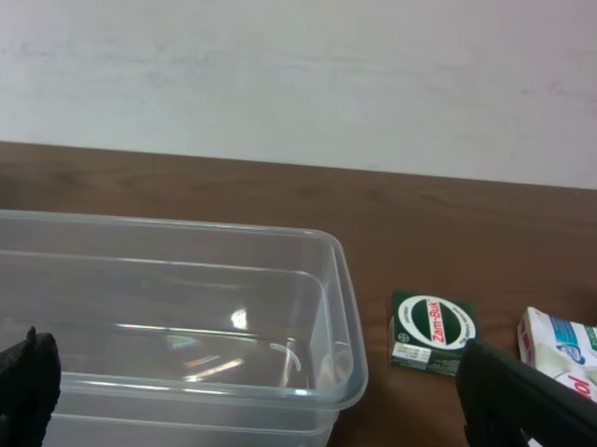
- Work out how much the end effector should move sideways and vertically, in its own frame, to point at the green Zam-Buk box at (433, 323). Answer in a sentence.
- The sideways and vertical offset from the gripper's axis to the green Zam-Buk box at (433, 323) is 13.1 cm to the right and 12.4 cm down.
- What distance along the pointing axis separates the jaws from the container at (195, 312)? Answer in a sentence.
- Moving straight along its axis, the tool tip reaches the level of the container after 18.0 cm.
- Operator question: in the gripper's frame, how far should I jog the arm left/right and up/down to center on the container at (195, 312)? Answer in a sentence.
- To line the gripper up with the container at (195, 312) in its own frame, it should move 4.8 cm to the left and 12.0 cm down.
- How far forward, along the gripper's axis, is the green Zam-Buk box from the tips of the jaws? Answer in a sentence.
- The fingertips would draw even with the green Zam-Buk box after a forward move of 17.2 cm.
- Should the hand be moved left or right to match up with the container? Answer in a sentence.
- Aligning the TCP with the container requires a shift to the left.
